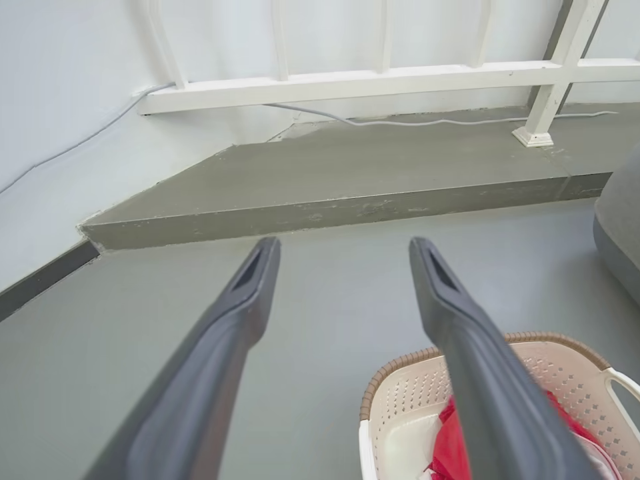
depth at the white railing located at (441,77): 61 centimetres.
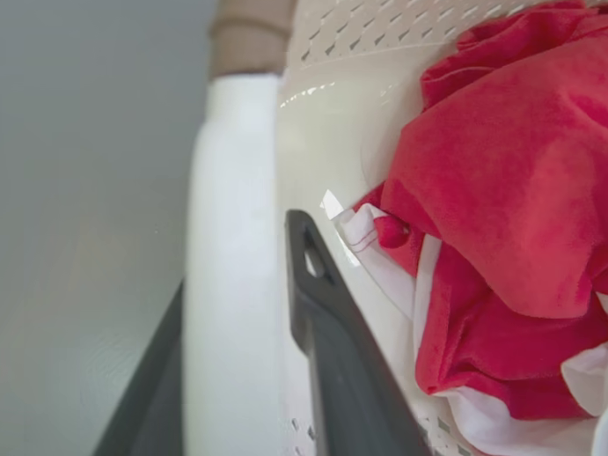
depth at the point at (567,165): 15 centimetres.
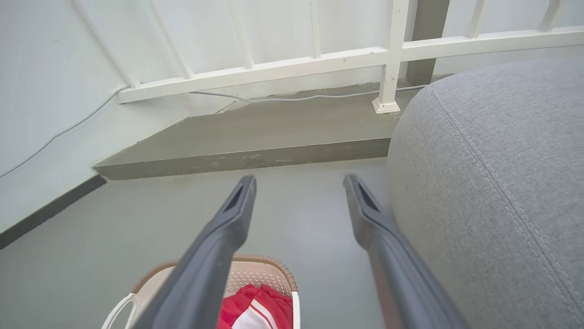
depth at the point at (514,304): 16 centimetres.
